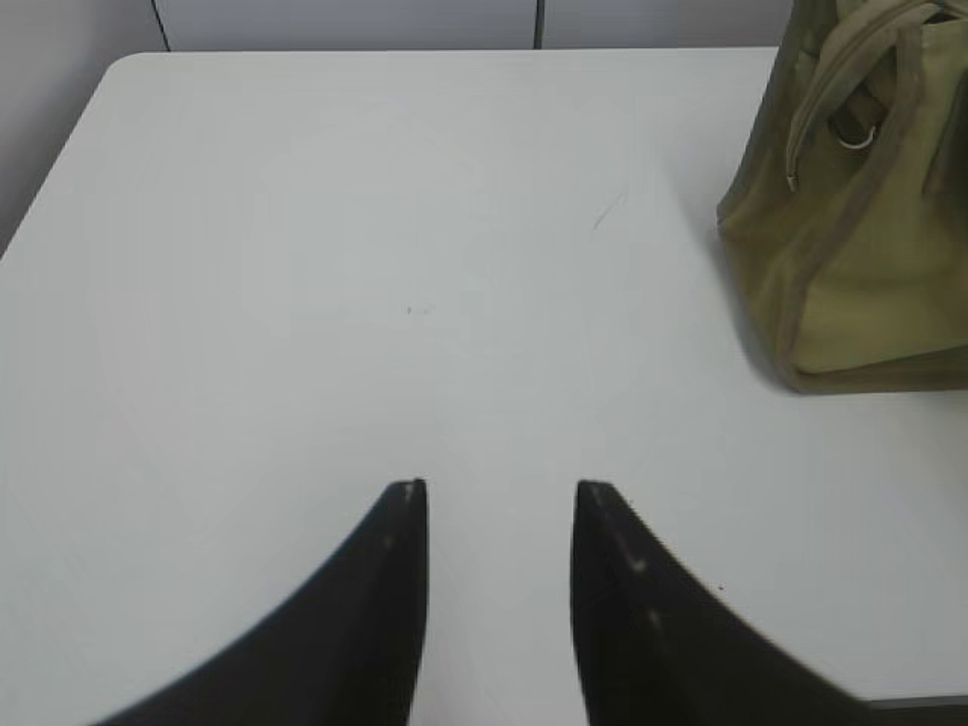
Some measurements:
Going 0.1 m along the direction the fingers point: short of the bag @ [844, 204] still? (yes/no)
Yes.
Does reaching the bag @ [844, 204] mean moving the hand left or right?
Right.
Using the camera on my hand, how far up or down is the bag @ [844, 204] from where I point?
Up 0.005 m.
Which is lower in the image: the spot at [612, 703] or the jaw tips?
The spot at [612, 703].
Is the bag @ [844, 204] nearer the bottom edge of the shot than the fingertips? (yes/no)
No.
